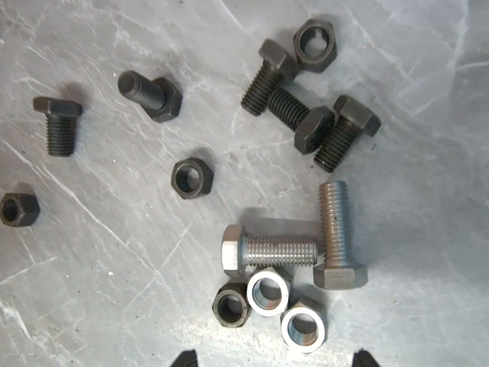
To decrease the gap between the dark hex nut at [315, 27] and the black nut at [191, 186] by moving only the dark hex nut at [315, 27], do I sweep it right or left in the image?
left
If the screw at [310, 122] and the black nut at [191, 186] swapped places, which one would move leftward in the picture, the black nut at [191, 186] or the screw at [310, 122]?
the screw
